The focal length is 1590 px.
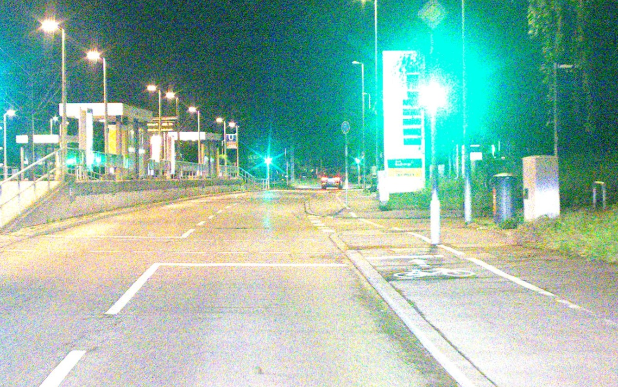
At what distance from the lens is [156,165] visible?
212ft

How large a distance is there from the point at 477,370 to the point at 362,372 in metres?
0.82

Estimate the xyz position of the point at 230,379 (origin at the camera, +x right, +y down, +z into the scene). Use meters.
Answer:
(-0.53, 1.24, 10.67)

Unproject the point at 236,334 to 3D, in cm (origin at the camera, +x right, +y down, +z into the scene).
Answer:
(-62, 118, 1339)

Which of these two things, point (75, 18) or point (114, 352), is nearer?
point (114, 352)

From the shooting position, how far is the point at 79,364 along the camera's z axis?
11.3 metres

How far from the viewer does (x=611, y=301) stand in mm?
15245

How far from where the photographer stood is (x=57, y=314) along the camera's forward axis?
48.6 feet

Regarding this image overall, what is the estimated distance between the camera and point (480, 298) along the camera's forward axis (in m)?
15.9

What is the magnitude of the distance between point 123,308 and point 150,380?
4.93 metres

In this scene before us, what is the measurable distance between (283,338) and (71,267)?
8199 mm

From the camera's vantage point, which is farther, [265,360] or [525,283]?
[525,283]

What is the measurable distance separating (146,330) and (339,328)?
5.68 ft

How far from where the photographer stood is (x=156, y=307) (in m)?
15.5

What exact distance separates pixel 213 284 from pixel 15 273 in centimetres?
288

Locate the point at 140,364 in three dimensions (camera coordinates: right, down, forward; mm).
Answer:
(-1211, 1220, 11367)

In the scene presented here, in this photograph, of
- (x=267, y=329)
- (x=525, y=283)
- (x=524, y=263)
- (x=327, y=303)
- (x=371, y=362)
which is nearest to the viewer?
(x=371, y=362)

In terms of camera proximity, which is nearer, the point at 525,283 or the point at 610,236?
the point at 525,283

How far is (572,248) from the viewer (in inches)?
897

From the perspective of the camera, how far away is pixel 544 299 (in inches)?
614

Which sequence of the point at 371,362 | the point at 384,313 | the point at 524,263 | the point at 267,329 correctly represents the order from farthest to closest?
the point at 524,263 → the point at 384,313 → the point at 267,329 → the point at 371,362

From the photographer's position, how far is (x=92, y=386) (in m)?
10.2

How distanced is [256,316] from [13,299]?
2.97m
